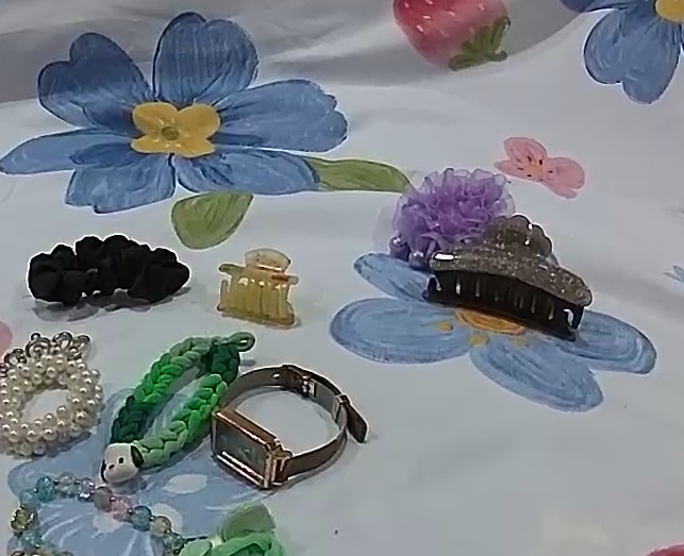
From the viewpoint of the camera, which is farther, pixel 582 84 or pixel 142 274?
pixel 582 84

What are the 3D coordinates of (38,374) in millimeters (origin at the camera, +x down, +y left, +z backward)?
(43, 144, -285)

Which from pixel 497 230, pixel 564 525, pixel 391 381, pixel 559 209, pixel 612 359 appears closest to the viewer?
pixel 564 525

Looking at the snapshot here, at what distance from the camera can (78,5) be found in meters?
0.54

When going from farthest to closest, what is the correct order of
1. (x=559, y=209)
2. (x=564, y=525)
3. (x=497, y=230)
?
(x=559, y=209)
(x=497, y=230)
(x=564, y=525)

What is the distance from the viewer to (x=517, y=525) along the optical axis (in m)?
0.23

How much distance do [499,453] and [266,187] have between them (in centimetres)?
28.1

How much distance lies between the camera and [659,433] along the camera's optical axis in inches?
11.19

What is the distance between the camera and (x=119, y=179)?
0.47m

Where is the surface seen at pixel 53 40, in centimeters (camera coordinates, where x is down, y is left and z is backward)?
(-23.1, 24.7, -53.5)

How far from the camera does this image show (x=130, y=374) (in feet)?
0.96

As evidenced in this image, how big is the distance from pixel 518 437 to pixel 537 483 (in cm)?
2.5

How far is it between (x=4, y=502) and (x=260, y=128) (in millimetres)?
398

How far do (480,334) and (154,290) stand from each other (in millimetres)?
174

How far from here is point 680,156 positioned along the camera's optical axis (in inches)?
21.23

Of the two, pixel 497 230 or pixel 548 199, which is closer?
pixel 497 230

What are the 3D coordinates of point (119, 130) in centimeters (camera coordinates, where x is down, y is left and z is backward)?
(-13.4, 18.5, -53.7)

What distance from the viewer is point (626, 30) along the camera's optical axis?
1.906 feet

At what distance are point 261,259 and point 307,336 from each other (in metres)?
0.05

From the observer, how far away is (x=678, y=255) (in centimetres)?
48.8

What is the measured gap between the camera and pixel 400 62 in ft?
1.97

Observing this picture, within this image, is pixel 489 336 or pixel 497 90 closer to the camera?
pixel 489 336

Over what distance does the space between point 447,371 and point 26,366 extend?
203mm
